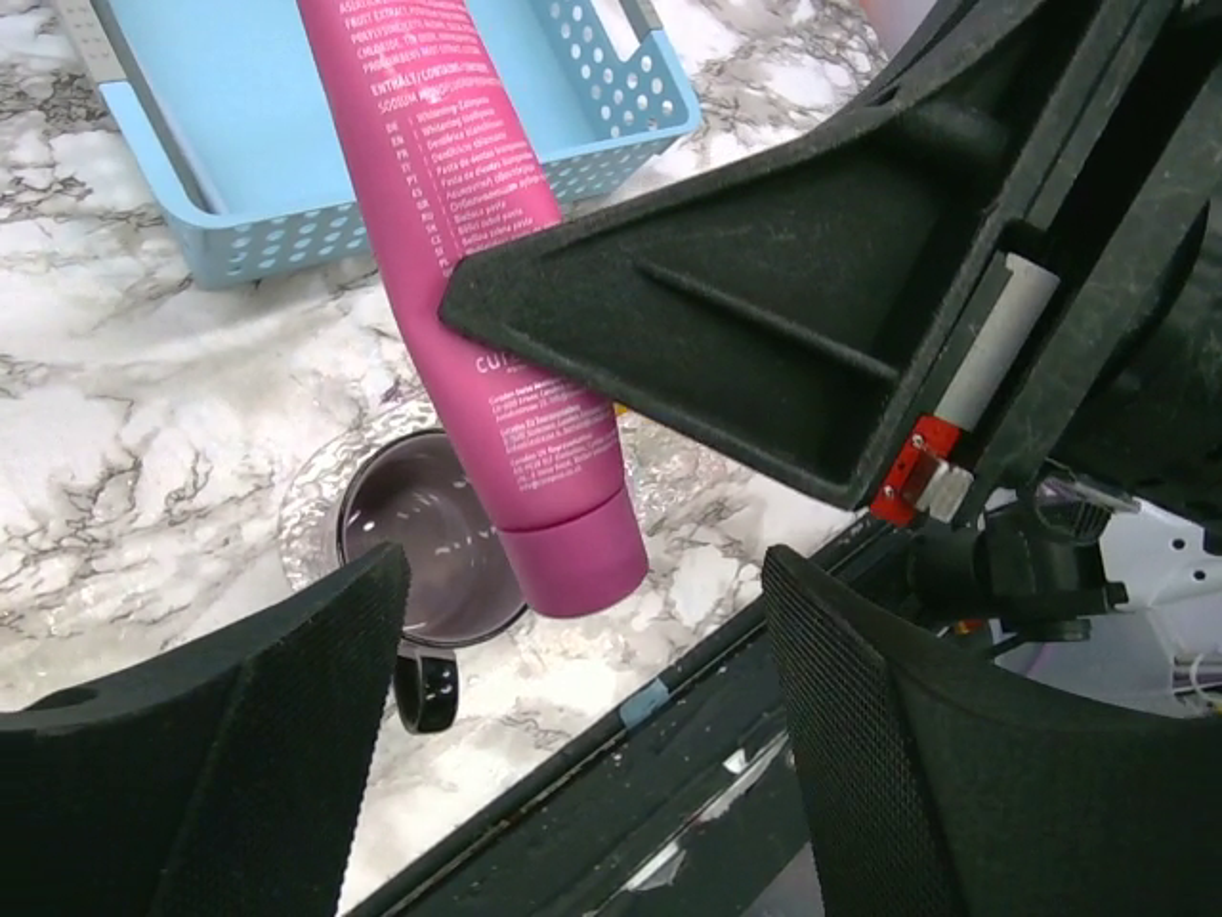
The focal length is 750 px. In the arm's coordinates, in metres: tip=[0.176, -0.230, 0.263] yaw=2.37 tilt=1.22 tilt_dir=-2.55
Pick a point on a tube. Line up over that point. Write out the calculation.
Tube: at (443, 167)
Where the gripper would land: (583, 562)
Offset right in the image ~ -0.040 m
Offset up in the image ~ 0.061 m
Image right, in the arm's axes = (cos(yaw), sin(yaw)) = (cos(2.37), sin(2.37)) = (-0.717, 0.697)
Image up, in the arm's axes = (-sin(yaw), cos(yaw)) = (-0.697, -0.717)
Move = offset right * image right + offset up * image up = -0.040 * (-0.717, 0.697) + 0.061 * (-0.697, -0.717) = (-0.014, -0.072) m
New position = tip + move = (0.176, -0.230) + (-0.014, -0.072) = (0.162, -0.302) m
Length of the move = sqrt((-0.014)**2 + (-0.072)**2) = 0.073 m
Already lined up (within 0.02 m)? 0.073 >= 0.02, so no
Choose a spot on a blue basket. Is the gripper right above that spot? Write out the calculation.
Blue basket: at (210, 86)
Where the gripper would land: (583, 562)
Offset right in the image ~ -0.097 m
Offset up in the image ~ 0.273 m
Image right, in the arm's axes = (cos(yaw), sin(yaw)) = (cos(2.37), sin(2.37)) = (-0.717, 0.697)
Image up, in the arm's axes = (-sin(yaw), cos(yaw)) = (-0.697, -0.717)
Move = offset right * image right + offset up * image up = -0.097 * (-0.717, 0.697) + 0.273 * (-0.697, -0.717) = (-0.121, -0.263) m
New position = tip + move = (0.176, -0.230) + (-0.121, -0.263) = (0.055, -0.493) m
Length of the move = sqrt((-0.121)**2 + (-0.263)**2) = 0.289 m
Lined up (within 0.02 m)? 0.289 >= 0.02, so no
